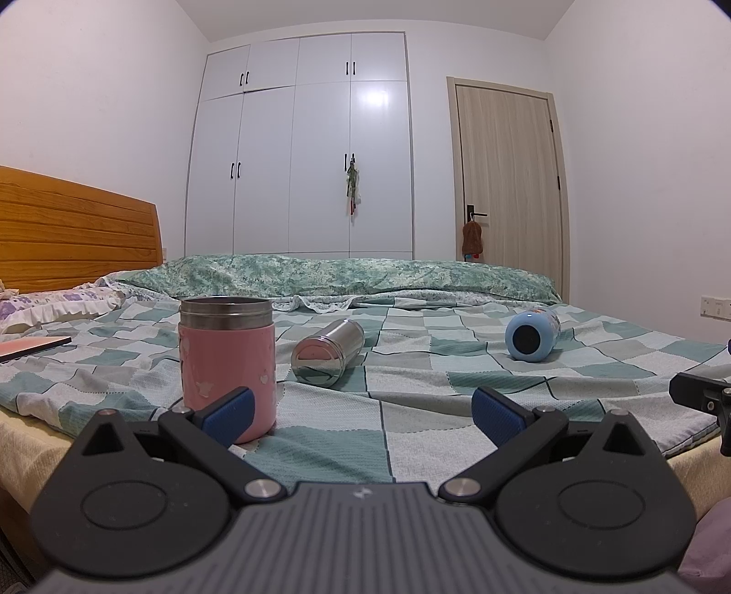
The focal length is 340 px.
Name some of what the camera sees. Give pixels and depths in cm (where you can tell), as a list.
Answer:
- steel cup (327, 350): 38.9 cm
- white wardrobe (302, 146): 225.4 cm
- wooden headboard (69, 238)
- door (507, 178): 222.7 cm
- light blue cup (530, 336): 47.0 cm
- checked bedsheet (411, 411): 30.0 cm

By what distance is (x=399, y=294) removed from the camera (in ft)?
3.554

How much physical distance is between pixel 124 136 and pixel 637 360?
7.951 ft

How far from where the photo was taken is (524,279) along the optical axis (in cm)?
117.6

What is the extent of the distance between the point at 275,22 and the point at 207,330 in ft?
10.218

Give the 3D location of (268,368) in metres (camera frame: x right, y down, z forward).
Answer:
(-0.077, 0.051, 0.263)

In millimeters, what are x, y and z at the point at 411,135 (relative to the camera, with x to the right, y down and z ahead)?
(335, -1211, 2221)

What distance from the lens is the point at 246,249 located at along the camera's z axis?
2336mm

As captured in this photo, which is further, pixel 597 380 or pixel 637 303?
pixel 637 303

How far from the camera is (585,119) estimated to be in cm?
182.8

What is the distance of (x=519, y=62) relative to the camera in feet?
6.940

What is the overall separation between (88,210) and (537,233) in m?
2.835

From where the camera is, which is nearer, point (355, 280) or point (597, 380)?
point (597, 380)

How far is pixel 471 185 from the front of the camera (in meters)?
2.242

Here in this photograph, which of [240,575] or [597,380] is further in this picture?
[597,380]

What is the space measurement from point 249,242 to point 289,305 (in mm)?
1491

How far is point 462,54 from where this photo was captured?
2136 millimetres

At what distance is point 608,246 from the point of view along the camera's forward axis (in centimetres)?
180.5
